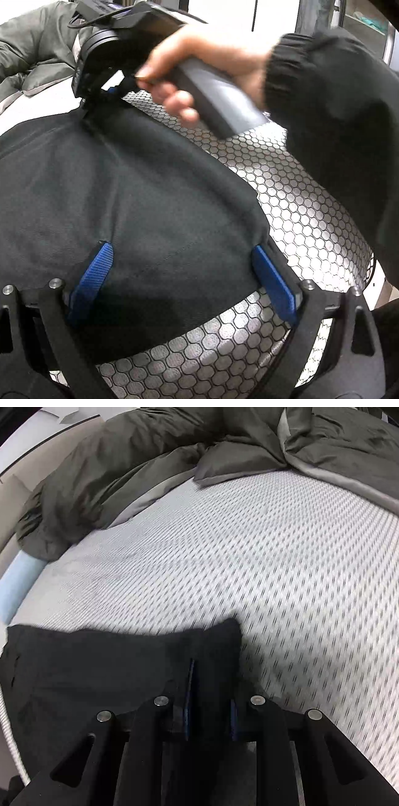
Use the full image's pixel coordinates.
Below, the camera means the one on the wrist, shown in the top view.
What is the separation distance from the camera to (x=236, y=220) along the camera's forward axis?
138 mm

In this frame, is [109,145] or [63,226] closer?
[63,226]

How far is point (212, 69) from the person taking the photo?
0.11 metres

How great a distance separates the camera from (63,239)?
0.377 ft

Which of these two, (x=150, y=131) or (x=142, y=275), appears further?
(x=150, y=131)

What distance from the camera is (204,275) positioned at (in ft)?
0.39

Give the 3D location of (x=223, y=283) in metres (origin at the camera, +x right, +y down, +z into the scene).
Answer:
(0.017, 0.056, 0.117)

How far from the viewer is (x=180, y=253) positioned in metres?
0.12

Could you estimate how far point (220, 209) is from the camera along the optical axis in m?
0.14

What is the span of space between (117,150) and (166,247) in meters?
0.11

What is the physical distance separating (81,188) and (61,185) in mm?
25

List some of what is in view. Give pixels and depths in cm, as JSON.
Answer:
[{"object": "pants", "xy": [101, 196], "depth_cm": 14.1}]

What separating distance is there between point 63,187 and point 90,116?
0.363ft

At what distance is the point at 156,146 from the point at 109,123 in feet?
0.23

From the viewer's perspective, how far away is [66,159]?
0.516 feet

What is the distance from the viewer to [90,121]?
0.631ft

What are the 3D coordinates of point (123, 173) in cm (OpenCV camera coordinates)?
(-6.8, -2.3, 15.8)
